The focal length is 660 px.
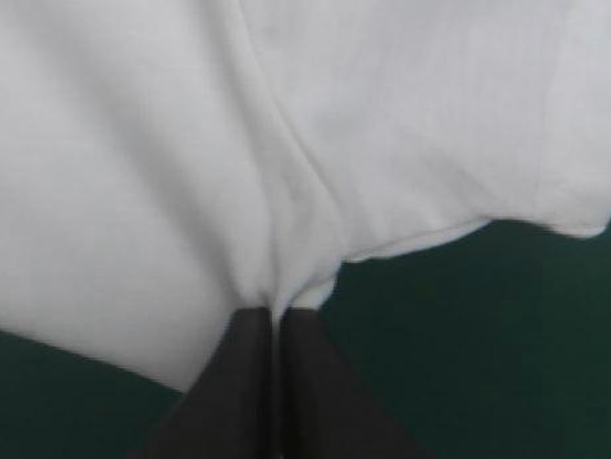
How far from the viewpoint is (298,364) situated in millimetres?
98

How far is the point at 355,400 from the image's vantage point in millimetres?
89

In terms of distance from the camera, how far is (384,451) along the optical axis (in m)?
0.077

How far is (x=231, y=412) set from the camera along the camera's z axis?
0.085 m

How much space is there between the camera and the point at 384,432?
0.269ft

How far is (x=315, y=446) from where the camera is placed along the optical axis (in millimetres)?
79

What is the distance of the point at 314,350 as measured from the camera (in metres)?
0.102

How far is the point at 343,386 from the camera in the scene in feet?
0.304

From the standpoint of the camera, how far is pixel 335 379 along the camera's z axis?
9.4 centimetres
